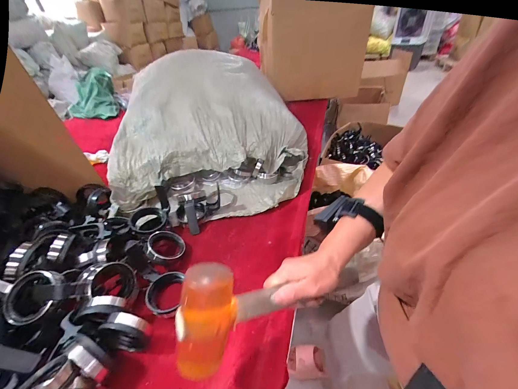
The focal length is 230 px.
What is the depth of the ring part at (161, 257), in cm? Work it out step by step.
Edges: (144, 247), (186, 247)
Actual span ≈ 8.3 cm
Span in pixels = 186 - 144 = 42 px
Distance = focal length · actual span / span in pixels = 230 · 8.3 / 42 = 45.5 cm
